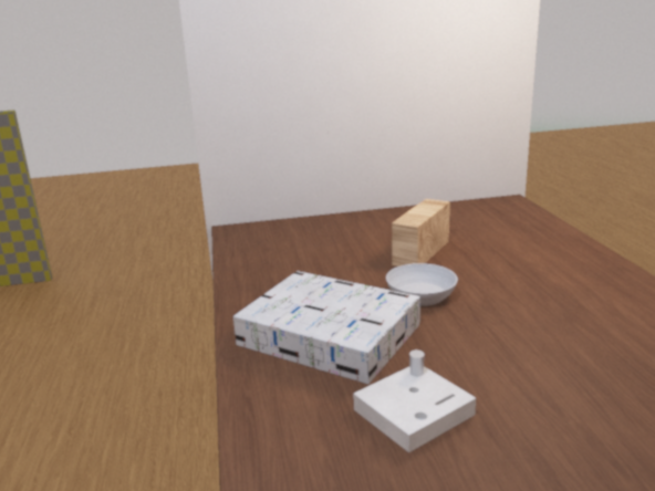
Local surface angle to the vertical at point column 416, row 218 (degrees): 89
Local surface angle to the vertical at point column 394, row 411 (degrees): 90
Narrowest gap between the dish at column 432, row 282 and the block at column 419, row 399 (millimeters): 167
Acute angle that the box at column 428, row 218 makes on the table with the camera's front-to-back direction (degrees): 32
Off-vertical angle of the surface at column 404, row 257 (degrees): 0
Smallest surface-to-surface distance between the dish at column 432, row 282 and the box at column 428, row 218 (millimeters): 40
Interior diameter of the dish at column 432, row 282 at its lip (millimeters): 101
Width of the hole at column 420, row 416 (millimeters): 14
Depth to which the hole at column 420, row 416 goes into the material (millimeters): 8
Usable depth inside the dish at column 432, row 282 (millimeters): 26
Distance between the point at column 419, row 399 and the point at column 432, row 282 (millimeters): 326
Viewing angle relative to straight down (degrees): 68
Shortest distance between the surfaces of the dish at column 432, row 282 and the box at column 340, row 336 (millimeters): 33
